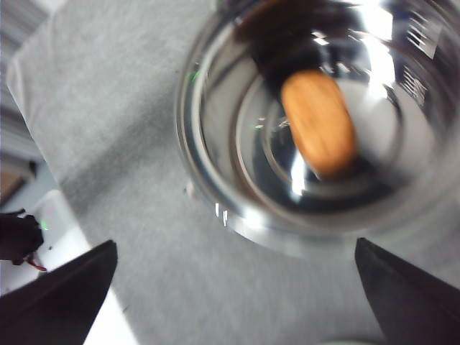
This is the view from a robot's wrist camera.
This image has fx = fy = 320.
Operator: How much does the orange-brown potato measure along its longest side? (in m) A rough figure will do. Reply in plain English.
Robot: I'd say 0.10 m.
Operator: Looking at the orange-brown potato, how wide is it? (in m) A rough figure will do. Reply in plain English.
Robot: Around 0.05 m across.
